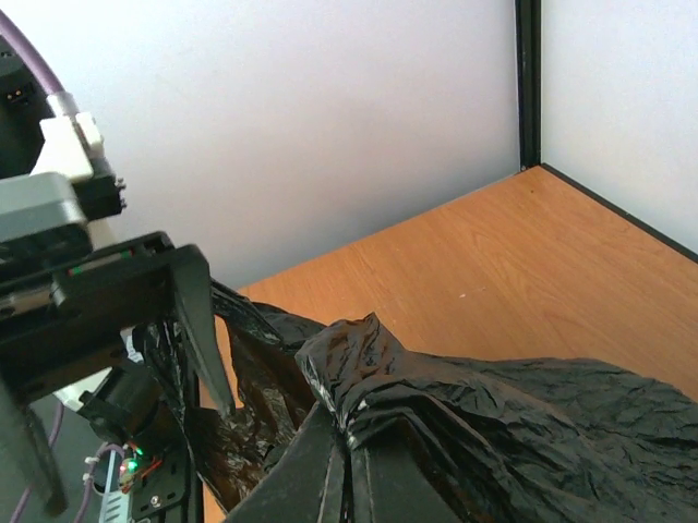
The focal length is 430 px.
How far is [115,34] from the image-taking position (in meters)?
0.566

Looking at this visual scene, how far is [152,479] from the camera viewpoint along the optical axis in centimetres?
53.4

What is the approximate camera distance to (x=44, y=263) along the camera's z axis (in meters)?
0.174

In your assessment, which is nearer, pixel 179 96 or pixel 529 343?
pixel 529 343

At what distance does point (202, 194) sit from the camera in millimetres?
731

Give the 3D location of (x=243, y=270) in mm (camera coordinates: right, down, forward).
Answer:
(-205, 22, 835)

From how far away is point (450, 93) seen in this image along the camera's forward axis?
76.3cm

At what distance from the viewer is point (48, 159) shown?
165 millimetres

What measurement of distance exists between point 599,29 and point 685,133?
0.629ft

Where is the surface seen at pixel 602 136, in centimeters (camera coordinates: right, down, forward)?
(40.6, -19.6, 67.6)

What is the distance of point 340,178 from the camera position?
790 mm

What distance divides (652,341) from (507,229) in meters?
0.275

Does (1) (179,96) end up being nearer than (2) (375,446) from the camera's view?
No

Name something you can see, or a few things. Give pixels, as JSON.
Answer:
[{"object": "bag", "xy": [491, 413]}]

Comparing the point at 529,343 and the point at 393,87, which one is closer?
the point at 529,343

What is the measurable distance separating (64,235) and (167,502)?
47.0cm

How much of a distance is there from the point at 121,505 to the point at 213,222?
444 mm

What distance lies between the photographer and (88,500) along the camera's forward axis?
54.9cm
